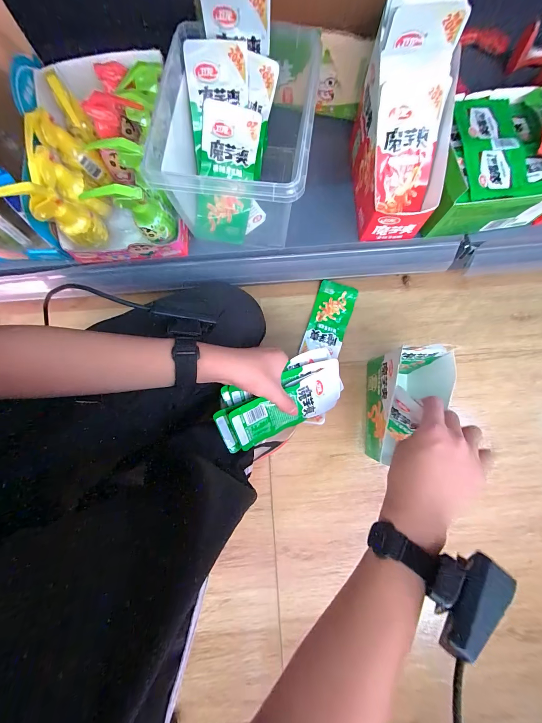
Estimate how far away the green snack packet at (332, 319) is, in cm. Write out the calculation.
Edge pixels: (326, 279), (304, 352)
True size ≈ 14.0 cm
Apparent size = √((326 − 304)² + (352 − 279)²) = 76 px
Focal length ≈ 280 px
Depth = focal length × true size ÷ apparent size = 280 × 14.0 ÷ 76 = 51.6 cm
